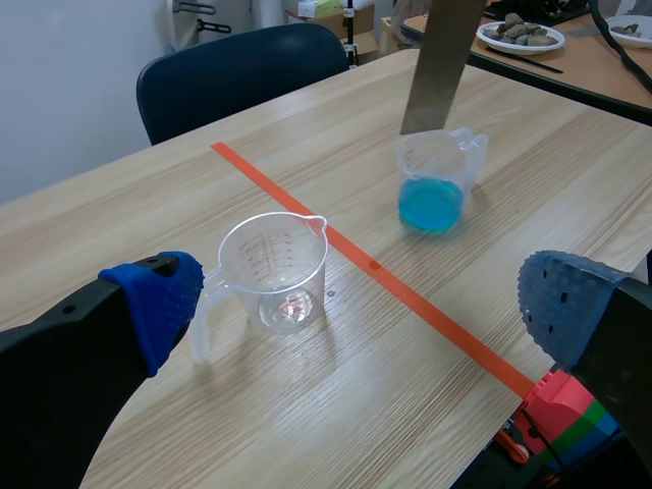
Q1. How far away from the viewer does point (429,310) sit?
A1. 39.2 centimetres

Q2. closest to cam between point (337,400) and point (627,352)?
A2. point (627,352)

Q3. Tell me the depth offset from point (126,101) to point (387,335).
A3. -161.1 centimetres

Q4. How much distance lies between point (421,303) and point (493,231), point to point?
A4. 14.2 centimetres

